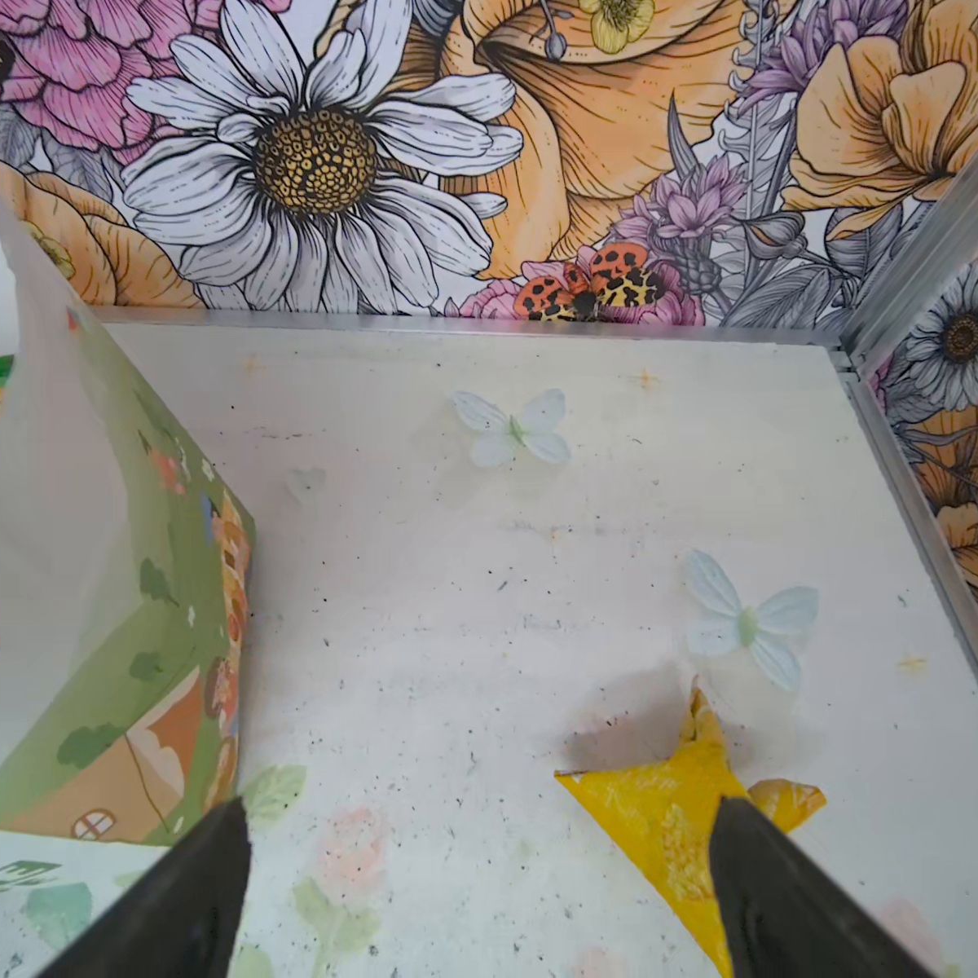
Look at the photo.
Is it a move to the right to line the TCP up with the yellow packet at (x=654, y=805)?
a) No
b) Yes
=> b)
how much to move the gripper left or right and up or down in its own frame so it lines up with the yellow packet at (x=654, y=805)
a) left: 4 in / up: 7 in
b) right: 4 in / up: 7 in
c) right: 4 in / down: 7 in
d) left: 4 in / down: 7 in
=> c)
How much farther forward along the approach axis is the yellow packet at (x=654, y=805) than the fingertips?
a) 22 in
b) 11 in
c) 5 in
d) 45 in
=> c)
